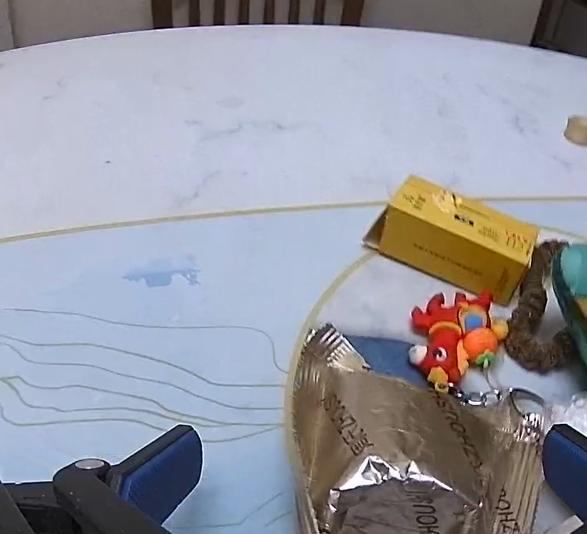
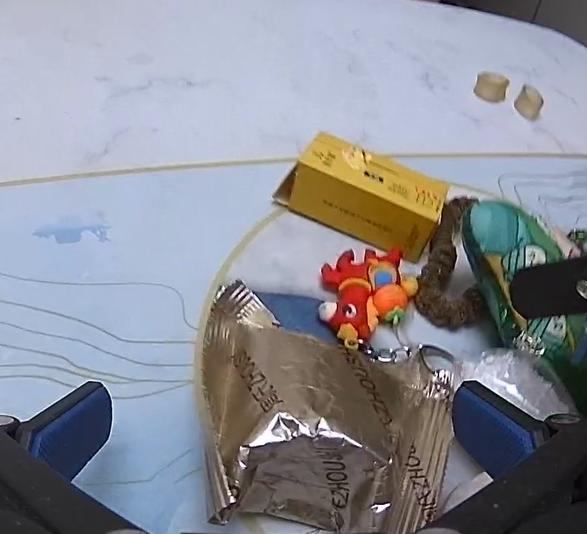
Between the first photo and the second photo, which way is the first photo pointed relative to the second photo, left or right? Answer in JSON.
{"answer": "left"}
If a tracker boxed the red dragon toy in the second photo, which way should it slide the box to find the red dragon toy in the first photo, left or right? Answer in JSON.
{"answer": "right"}
